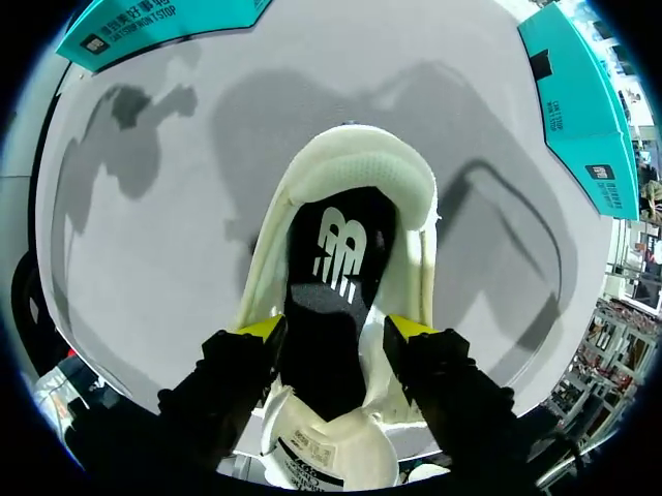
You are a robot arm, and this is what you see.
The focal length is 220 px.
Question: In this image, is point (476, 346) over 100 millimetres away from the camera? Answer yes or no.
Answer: yes

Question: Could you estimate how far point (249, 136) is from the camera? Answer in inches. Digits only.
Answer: 6.3

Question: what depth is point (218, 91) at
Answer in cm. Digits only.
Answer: 14.9

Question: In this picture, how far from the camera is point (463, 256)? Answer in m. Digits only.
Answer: 0.189

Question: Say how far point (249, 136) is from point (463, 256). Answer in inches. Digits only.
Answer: 8.8

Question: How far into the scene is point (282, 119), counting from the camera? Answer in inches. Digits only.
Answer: 6.3

